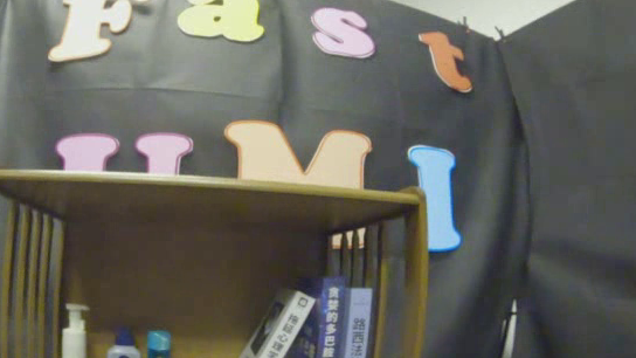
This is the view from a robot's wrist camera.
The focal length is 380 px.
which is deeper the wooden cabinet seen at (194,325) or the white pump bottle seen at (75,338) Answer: That's the wooden cabinet.
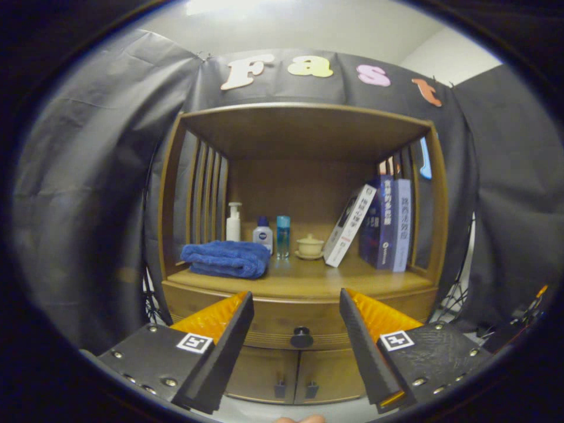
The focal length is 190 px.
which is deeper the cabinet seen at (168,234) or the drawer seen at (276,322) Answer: That's the cabinet.
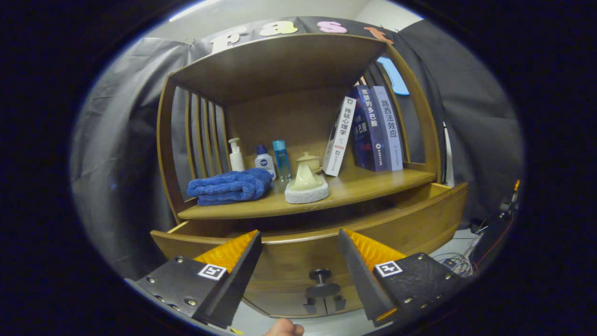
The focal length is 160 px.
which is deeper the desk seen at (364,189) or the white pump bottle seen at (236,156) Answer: That's the white pump bottle.
